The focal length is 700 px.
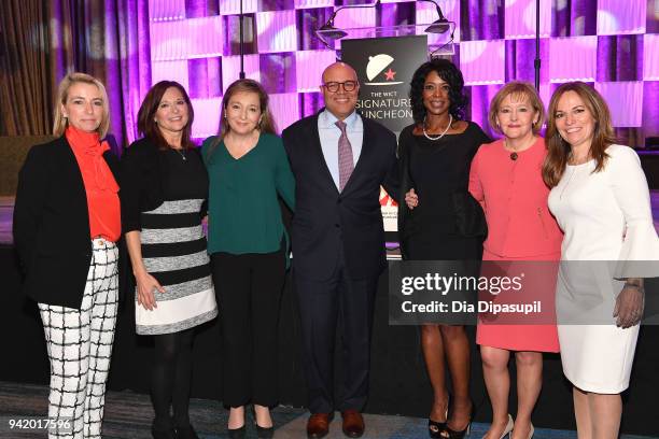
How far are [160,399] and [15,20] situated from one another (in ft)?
22.6

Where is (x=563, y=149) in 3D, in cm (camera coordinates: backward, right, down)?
(-208, 69, -21)

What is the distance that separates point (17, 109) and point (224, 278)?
6610mm

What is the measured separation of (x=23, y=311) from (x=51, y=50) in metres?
5.52

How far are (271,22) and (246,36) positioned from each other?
324 millimetres

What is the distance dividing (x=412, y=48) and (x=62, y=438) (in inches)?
91.5

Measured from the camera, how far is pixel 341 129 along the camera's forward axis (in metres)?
2.51

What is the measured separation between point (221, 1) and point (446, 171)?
557 cm

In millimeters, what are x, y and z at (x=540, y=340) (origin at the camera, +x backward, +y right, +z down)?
(-2254, 677, 390)

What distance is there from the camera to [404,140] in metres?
2.54

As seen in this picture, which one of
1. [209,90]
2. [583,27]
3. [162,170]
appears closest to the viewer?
[162,170]

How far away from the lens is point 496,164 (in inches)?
89.7

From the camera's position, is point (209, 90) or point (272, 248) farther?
point (209, 90)

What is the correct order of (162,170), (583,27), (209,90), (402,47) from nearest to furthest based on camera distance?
(162,170) → (402,47) → (583,27) → (209,90)

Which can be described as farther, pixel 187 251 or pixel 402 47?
pixel 402 47

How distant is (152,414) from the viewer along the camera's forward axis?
9.64 ft

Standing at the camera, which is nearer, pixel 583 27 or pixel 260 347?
pixel 260 347

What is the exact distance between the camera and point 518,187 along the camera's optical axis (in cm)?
223

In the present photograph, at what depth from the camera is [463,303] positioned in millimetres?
2498

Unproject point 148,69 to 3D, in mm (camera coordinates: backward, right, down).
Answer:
(-7742, -2005, -1660)

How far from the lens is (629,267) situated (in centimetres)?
185

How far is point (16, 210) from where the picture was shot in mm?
2068

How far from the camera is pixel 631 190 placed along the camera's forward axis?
1850 mm
